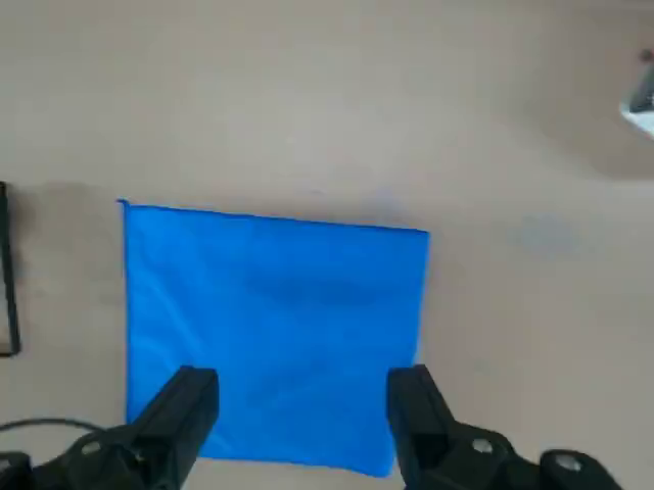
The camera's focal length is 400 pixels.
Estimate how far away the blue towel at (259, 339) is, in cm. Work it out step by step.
Actual size: about 37.8 cm
Opposite edges: (128, 327), (414, 355)
Size in the image = sqrt((414 - 128)^2 + (355 - 327)^2) = 287 px
Distance = focal length * actual size / size in the image = 400 * 37.8 / 287 = 52.7 cm
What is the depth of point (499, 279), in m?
0.52
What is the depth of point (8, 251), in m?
0.49
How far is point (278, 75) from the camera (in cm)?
46.5
